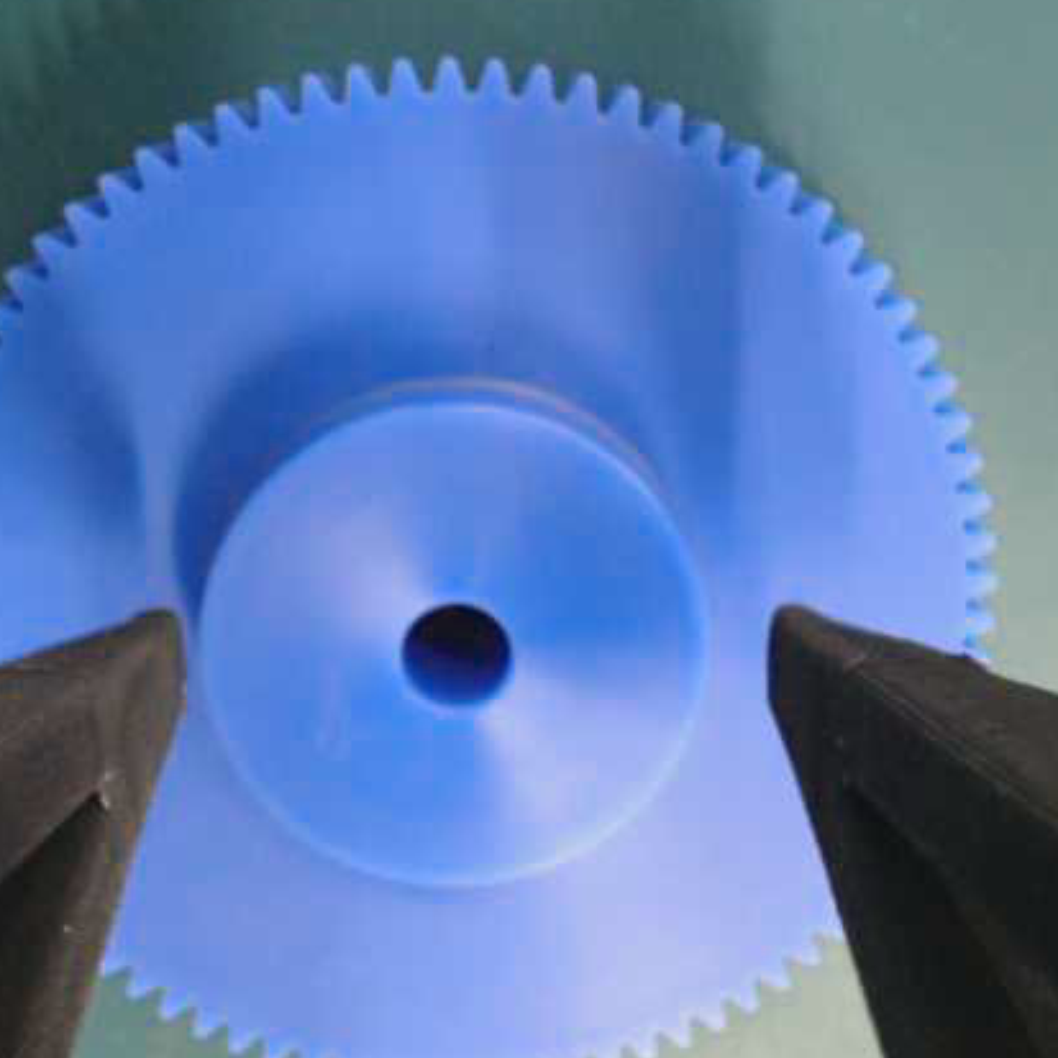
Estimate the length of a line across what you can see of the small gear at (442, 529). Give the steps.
Real span ~ 12.1 cm
Opposite edges: (180, 126), (750, 1004)
Span in the image = sqrt((750 - 180)**2 + (1004 - 126)**2) = 1047 px
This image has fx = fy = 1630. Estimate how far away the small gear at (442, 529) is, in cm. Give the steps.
Depth = focal length * real span / span in the image = 1630 * 12.1 / 1047 = 18.8 cm
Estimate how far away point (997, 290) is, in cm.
19.3
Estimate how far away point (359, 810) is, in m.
0.180
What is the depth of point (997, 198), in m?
0.190
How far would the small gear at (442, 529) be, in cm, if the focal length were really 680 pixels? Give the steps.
Depth = focal length * real span / span in the image = 680 * 12.1 / 1047 = 7.9 cm
